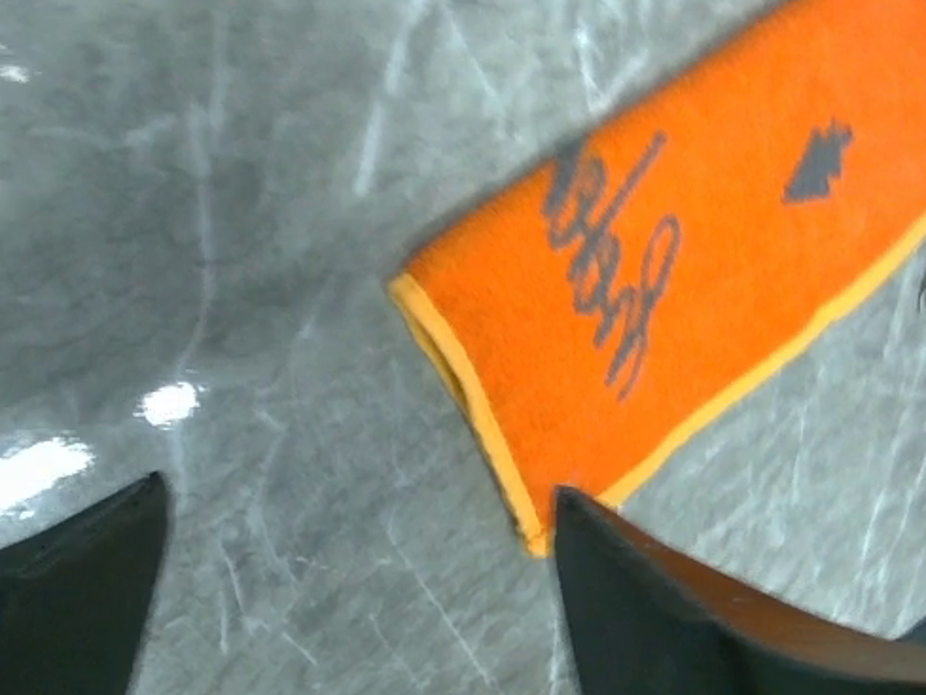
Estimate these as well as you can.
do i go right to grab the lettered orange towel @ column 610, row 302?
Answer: yes
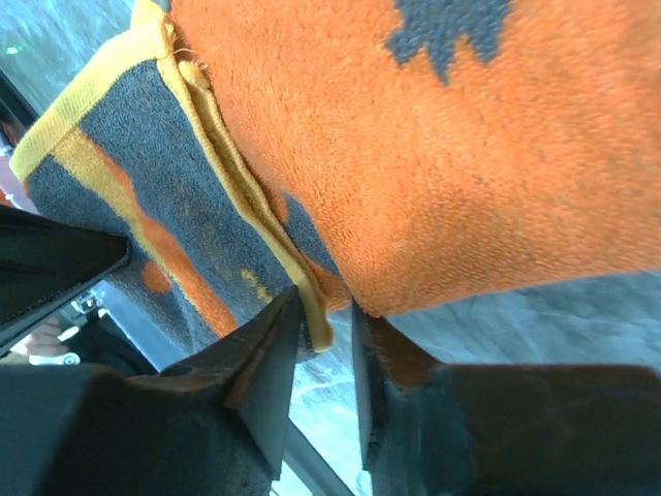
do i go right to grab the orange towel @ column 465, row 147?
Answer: yes
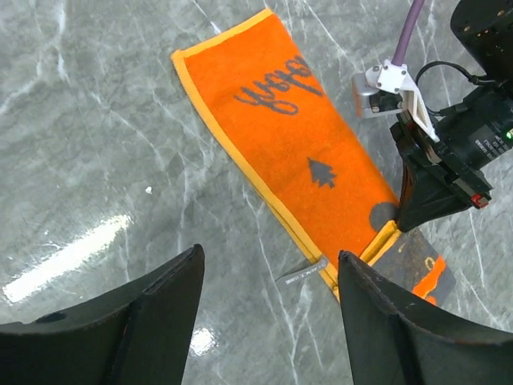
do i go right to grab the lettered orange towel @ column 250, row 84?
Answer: no
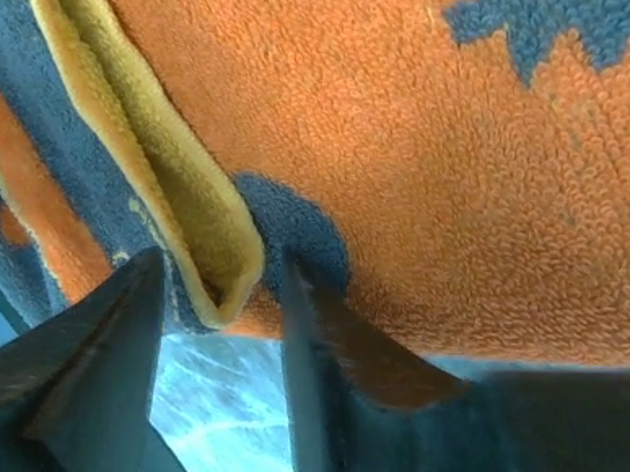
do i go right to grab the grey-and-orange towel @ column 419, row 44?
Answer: yes
